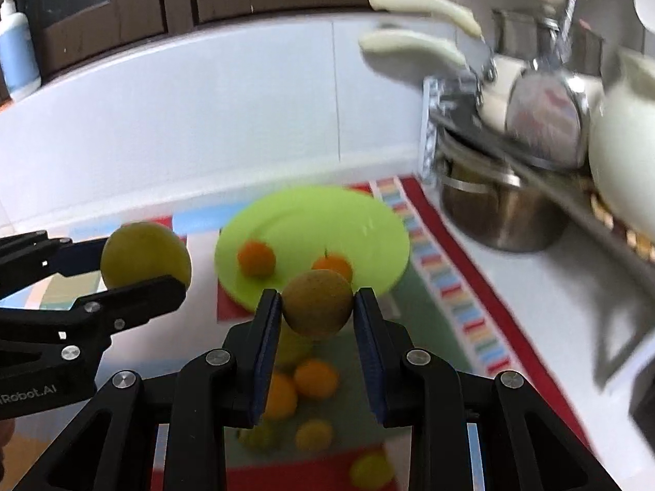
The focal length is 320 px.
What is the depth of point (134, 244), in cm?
13.6
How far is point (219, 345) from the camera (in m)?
0.270
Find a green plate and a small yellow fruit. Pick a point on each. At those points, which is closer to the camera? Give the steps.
Green plate: at (302, 223), depth ≈ 40.7 cm
Small yellow fruit: at (141, 251), depth ≈ 13.6 cm
Compare the depths: 13.6 < 40.7
Closer to the camera: small yellow fruit
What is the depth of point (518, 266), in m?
0.319
